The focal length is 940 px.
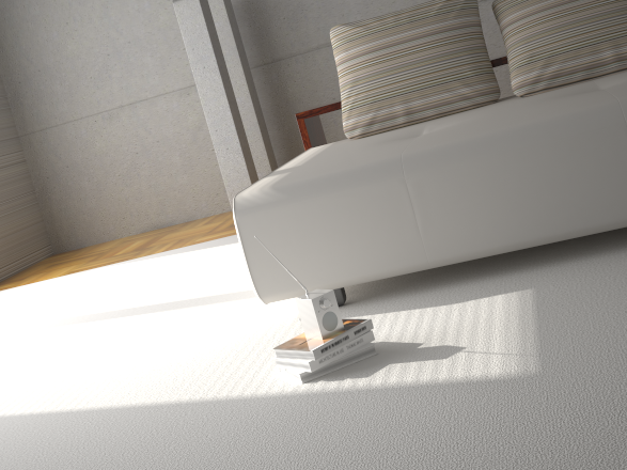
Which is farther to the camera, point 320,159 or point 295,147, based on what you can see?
point 295,147

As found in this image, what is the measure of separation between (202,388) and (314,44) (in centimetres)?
474

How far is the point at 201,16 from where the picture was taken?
21.6ft

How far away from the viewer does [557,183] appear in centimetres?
335

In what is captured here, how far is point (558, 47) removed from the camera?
4.41 m

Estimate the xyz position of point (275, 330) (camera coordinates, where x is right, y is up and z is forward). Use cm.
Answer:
(-15, -36, 362)

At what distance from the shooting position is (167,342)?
390 centimetres

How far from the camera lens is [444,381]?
2606 millimetres

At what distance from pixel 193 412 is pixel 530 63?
2462mm

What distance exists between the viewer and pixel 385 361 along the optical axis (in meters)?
2.91

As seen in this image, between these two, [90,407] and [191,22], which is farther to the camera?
[191,22]

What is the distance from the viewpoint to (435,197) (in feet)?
11.3

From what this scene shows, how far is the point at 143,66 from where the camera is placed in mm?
7739

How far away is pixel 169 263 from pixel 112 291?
0.54 m

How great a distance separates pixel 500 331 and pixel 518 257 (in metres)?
0.86

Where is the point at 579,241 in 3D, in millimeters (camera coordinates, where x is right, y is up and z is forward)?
(1009, -21, 3699)

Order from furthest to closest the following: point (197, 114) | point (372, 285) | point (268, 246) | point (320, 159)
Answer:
point (197, 114)
point (320, 159)
point (372, 285)
point (268, 246)

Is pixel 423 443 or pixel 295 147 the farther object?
pixel 295 147

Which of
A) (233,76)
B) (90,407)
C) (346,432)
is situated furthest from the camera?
(233,76)

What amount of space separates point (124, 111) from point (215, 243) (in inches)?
84.1

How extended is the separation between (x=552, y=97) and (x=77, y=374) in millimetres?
2292

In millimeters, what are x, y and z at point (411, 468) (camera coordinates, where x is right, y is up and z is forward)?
(211, -504, 2140)

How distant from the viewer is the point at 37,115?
316 inches
